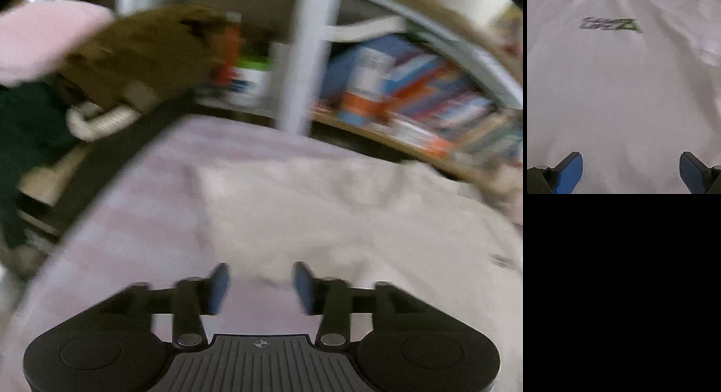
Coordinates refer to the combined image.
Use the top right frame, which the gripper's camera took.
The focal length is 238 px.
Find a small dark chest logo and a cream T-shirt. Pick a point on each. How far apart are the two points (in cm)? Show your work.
Small dark chest logo: at (611, 24), depth ≈ 28.9 cm
Cream T-shirt: at (580, 85), depth ≈ 22.2 cm
Gap in the image plane ≈ 8.5 cm
Depth gap = 28.9 - 22.2 = 6.7 cm
Distance = √(gap in the image plane² + depth gap²) = √(8.5² + 6.7²) = 10.8 cm
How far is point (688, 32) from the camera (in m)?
0.297
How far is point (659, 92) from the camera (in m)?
0.224
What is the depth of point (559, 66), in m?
0.236
